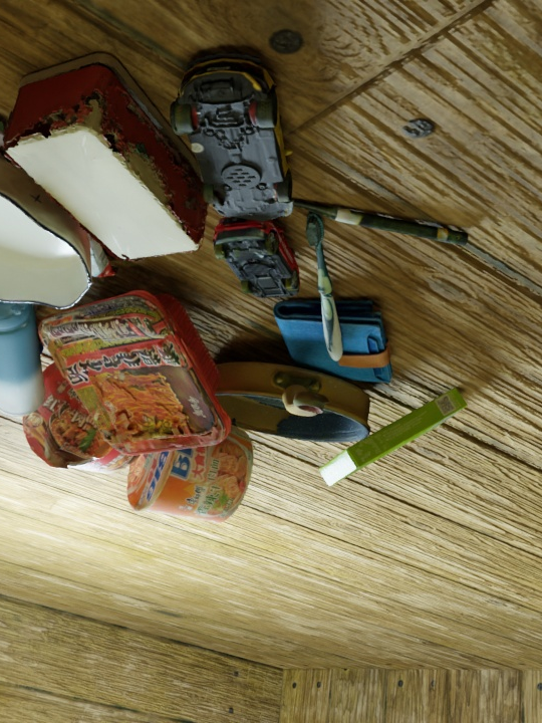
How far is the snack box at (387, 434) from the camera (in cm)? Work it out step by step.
Edge pixels: (321, 477), (463, 396)
Physical size ≈ 18.0 cm
Apparent size = √((463 - 321)² + (477 - 396)²) = 163 px
Focal length ≈ 920 px
Distance from the camera = focal length · physical size / apparent size = 920 · 18.0 / 163 = 101.6 cm
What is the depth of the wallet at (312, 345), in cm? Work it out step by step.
Edge pixels: (283, 338), (387, 339)
Physical size ≈ 10.5 cm
Apparent size = √((387 - 283)² + (339 - 338)²) = 104 px
Distance from the camera = focal length · physical size / apparent size = 920 · 10.5 / 104 = 92.9 cm
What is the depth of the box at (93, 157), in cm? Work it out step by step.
Edge pixels: (25, 77), (202, 238)
Physical size ≈ 17.8 cm
Apparent size = √((202 - 25)² + (238 - 77)²) = 239 px
Distance from the camera = focal length · physical size / apparent size = 920 · 17.8 / 239 = 68.5 cm
